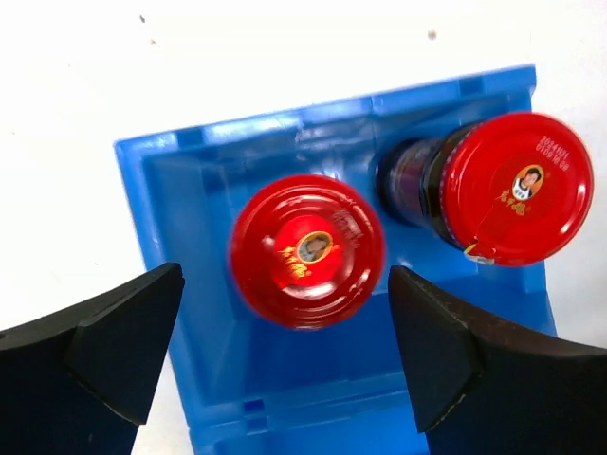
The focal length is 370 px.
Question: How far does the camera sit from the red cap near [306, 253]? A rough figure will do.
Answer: Depth: 15 centimeters.

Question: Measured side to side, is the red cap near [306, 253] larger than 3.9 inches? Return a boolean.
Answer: False

